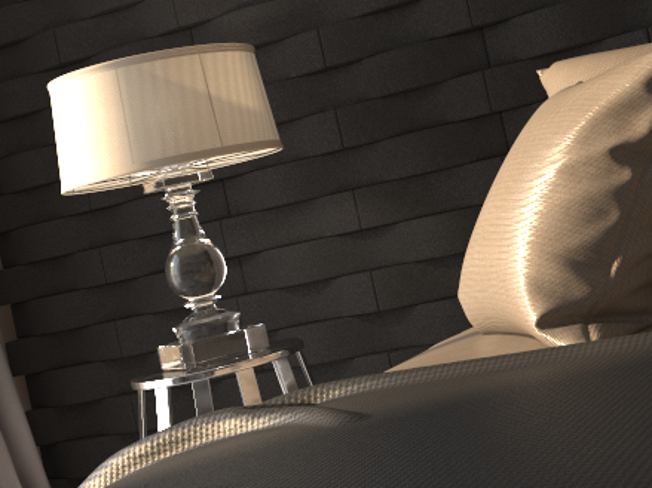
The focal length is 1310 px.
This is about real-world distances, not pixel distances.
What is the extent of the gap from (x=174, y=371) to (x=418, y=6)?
994mm

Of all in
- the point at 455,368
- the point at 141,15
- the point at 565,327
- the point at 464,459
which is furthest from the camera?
the point at 141,15

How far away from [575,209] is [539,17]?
4.07 feet

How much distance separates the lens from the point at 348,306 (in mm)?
3209

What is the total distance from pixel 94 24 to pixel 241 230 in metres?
0.70

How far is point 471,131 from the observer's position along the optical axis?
9.80ft

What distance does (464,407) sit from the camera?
1.33m

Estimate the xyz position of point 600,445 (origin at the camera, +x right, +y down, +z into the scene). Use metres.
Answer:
(0.22, 0.16, 1.03)

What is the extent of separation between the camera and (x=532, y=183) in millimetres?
1750

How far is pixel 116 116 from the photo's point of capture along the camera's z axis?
260 centimetres

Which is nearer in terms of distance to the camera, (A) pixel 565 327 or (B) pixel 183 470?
(B) pixel 183 470

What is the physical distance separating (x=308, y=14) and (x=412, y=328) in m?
0.80

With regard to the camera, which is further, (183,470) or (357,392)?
(357,392)

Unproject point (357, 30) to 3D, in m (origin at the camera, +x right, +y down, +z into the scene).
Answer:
(0.07, -0.51, 3.09)

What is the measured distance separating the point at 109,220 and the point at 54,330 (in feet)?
1.13

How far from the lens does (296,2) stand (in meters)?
3.19

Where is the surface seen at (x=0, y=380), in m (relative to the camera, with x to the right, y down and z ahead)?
(-0.87, 0.36, 3.70)

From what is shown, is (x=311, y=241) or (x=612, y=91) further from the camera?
(x=311, y=241)

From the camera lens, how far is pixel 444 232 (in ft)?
9.92

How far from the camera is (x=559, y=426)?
1.13 m

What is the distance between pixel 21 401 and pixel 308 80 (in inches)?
53.8

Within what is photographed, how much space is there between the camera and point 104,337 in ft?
11.8

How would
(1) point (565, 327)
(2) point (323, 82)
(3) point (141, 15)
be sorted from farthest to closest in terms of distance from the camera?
(3) point (141, 15) → (2) point (323, 82) → (1) point (565, 327)
